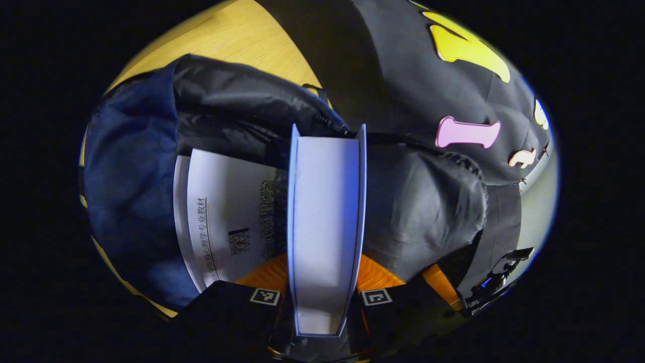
[request] As seen in the photo, which lies farther from the camera: pixel (346, 246) or pixel (333, 63)?
[reply] Pixel (333, 63)
[request] Under 0.3 m from the camera, pixel (392, 123)? Reply YES or NO.
[reply] NO
[request] From this vantage point, how far off is pixel (353, 145)? No need to be exact.
[reply] 0.09 m
[request] Where along the depth axis is pixel (306, 176), counting from the camera? No need to be exact.
[reply] 0.09 m
[request] Estimate how far from the lens pixel (311, 291) is. No need to be exact.
[reply] 0.08 m
[request] Depth estimate for pixel (346, 195), please. No need to be exact.
[reply] 0.09 m
